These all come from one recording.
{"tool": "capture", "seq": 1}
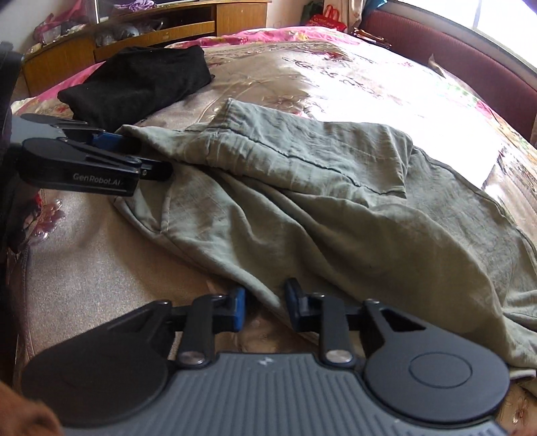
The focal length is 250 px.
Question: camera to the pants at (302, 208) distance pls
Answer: 155 mm

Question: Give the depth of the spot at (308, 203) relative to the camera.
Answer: 153 mm

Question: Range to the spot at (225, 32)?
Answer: 1063 mm

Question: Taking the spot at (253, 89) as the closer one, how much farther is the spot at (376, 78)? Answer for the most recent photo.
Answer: 129 mm

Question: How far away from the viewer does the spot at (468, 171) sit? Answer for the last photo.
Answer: 281 mm

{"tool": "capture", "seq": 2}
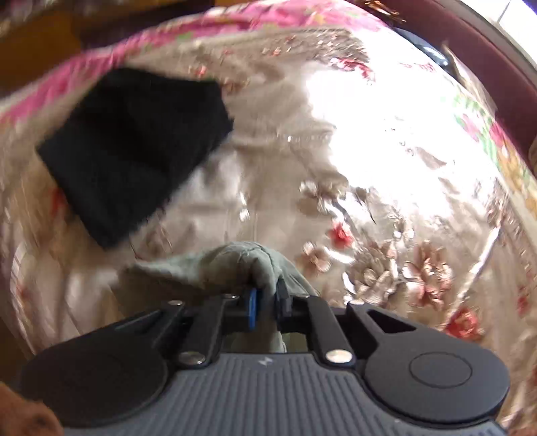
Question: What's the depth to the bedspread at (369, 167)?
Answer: 331 mm

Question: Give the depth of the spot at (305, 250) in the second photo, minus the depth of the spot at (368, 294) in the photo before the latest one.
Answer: 140 mm

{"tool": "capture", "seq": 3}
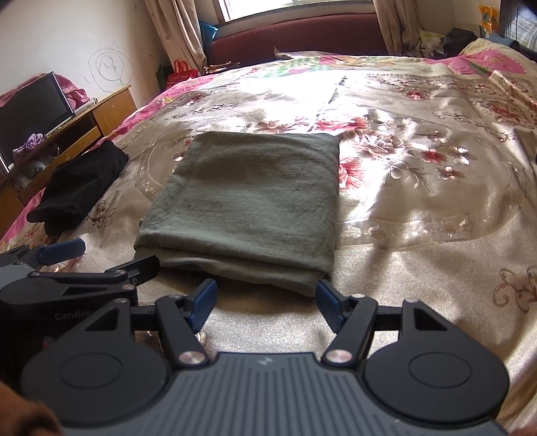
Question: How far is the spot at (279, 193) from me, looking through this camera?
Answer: 246 mm

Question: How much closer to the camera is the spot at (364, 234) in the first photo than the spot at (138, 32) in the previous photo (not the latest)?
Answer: 299 mm

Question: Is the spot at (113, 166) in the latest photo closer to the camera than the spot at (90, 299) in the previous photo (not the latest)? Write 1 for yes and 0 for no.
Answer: 0

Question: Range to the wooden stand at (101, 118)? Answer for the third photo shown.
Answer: 1181 mm

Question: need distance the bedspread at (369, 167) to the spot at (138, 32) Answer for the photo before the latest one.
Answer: 629 mm

